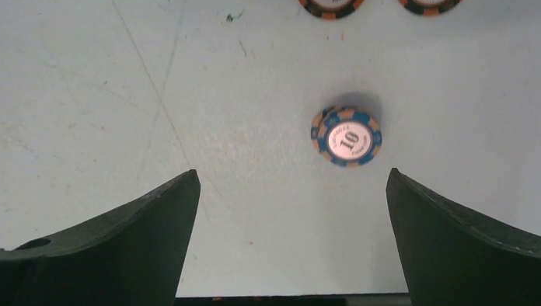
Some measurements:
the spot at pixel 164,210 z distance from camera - 11.1 cm
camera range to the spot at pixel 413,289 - 11.3 cm
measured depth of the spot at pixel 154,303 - 10.5 cm
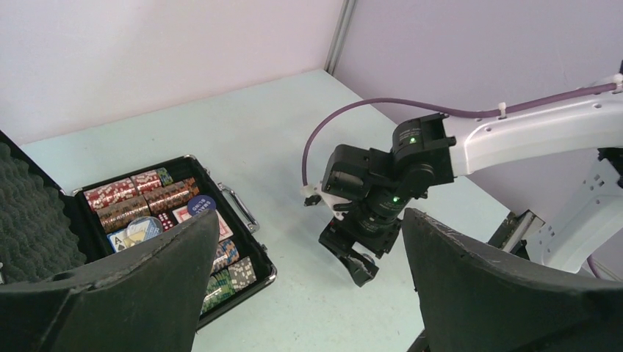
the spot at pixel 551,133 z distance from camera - 31.6 cm
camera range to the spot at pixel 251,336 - 45.6 cm
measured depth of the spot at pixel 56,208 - 44.5 cm
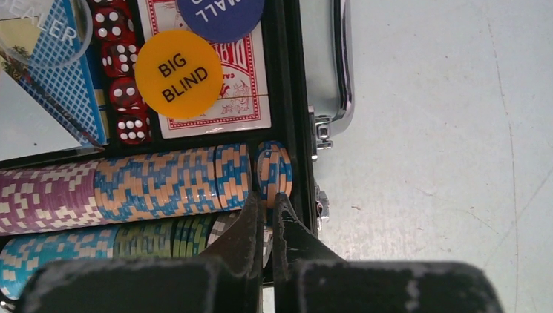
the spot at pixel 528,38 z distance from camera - 21.4 cm
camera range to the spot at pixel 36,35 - 16.8 cm
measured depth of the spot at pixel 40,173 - 17.8 cm
